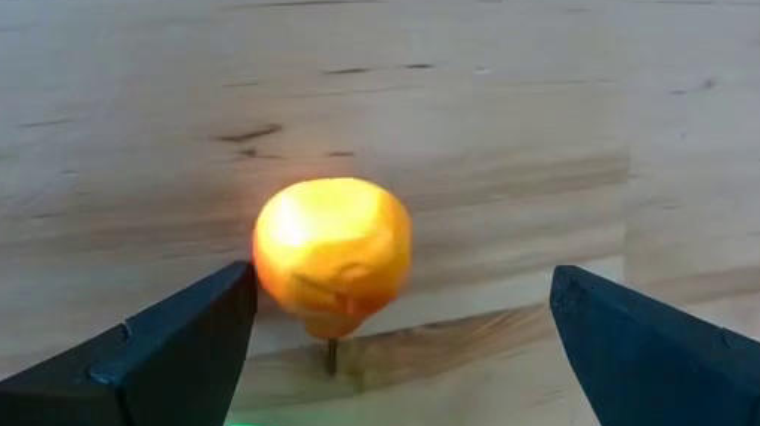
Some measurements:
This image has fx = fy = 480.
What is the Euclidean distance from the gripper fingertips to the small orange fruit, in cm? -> Approximately 3.0 cm
